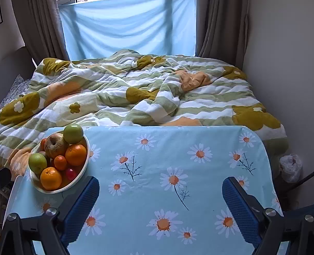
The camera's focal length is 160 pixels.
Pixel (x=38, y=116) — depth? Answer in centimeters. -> Roughly 73.0 cm from the viewpoint.
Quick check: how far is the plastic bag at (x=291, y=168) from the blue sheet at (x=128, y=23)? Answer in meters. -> Around 1.658 m, point to point.
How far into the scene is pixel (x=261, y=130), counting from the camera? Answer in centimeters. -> The depth is 52.9 cm.
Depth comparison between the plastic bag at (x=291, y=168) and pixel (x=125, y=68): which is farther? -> That would be pixel (x=125, y=68).
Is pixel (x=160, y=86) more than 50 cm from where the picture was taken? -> yes
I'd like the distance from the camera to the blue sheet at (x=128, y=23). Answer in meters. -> The blue sheet at (x=128, y=23) sits about 1.241 m away.
